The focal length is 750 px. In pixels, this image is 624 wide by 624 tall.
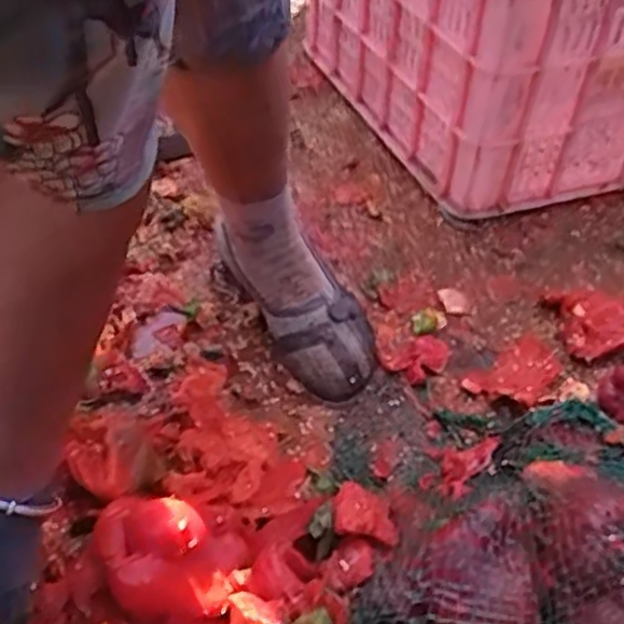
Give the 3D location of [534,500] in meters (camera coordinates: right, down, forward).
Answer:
(0.127, 0.110, 0.436)

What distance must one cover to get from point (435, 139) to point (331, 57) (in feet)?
0.805

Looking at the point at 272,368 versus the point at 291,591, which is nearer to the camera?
the point at 291,591

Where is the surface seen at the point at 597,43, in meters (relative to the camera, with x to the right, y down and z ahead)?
(0.272, -0.255, 0.766)

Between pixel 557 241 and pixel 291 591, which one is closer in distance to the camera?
pixel 291 591

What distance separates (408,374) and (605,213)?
1.177ft

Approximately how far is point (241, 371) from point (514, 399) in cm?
24.6

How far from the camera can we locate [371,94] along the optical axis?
101.3cm

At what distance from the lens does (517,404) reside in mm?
668

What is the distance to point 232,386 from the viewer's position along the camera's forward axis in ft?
2.240

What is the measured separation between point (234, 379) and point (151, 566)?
0.261 meters

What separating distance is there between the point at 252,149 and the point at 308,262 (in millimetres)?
180

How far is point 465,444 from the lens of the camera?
63.9 centimetres

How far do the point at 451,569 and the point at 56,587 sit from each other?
0.253m

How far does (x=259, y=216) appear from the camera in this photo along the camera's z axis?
67.2 cm

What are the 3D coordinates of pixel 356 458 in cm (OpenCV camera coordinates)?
(3.6, 12.4, 62.9)

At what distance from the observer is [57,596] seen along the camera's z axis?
1.534ft

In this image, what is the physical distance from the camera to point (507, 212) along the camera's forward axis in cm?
90.0

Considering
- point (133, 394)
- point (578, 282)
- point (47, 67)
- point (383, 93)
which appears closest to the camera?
point (47, 67)

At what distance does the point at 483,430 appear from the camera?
2.107ft

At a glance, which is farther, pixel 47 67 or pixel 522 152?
pixel 522 152

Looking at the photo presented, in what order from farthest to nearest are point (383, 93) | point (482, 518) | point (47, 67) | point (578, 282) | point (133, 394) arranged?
point (383, 93), point (578, 282), point (133, 394), point (482, 518), point (47, 67)

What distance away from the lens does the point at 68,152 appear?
27.8cm
